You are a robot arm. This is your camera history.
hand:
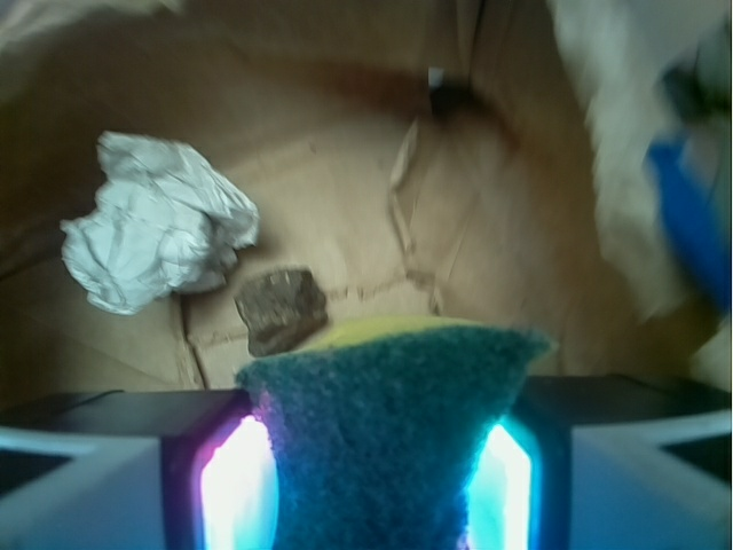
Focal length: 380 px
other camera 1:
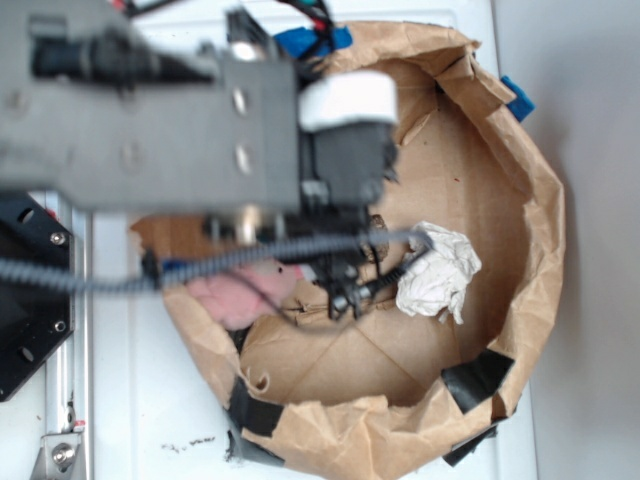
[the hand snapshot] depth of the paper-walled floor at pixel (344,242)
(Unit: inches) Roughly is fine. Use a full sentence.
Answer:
In camera coordinates, the paper-walled floor at pixel (344,242) has a depth of 7 inches.
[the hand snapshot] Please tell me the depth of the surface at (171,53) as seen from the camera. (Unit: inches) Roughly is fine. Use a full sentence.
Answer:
In camera coordinates, the surface at (171,53) has a depth of 5 inches.
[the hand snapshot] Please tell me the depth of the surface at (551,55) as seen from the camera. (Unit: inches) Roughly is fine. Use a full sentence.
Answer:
The camera is separated from the surface at (551,55) by 4 inches.
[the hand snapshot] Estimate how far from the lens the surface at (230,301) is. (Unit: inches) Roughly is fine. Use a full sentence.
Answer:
The camera sees the surface at (230,301) at a depth of 6 inches.
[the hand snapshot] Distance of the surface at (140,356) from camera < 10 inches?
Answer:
Yes
